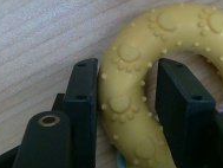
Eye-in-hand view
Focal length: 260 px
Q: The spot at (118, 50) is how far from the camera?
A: 3.3 inches
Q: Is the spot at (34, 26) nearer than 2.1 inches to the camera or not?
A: no
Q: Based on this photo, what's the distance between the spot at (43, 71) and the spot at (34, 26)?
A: 0.8 inches
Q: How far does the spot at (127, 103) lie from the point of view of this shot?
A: 3.2 inches
